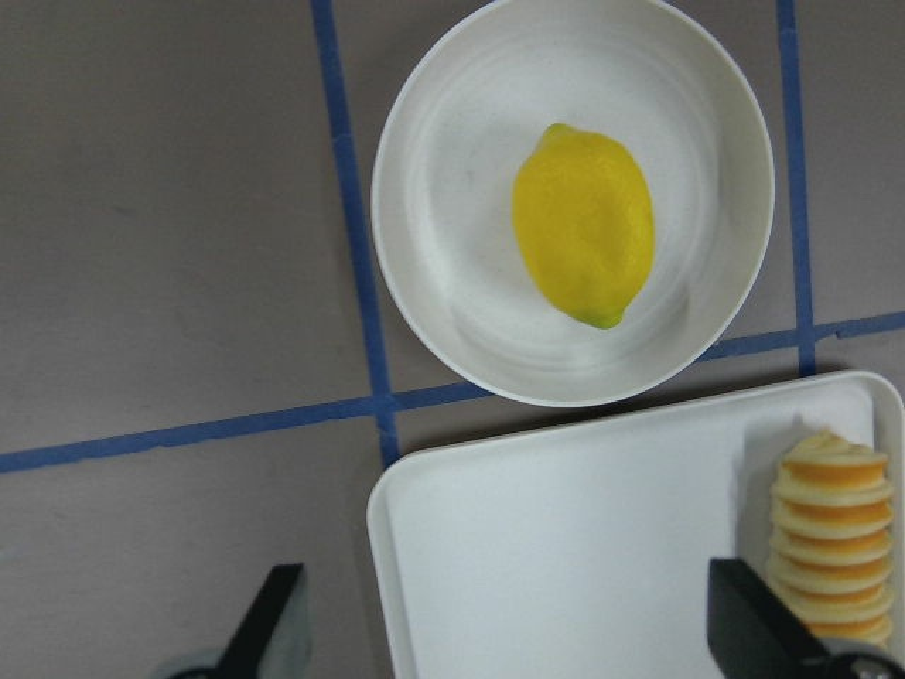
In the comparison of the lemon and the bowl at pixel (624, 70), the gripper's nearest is the lemon.
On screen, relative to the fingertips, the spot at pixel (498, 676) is lower.
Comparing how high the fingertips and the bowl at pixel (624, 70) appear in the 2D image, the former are lower.
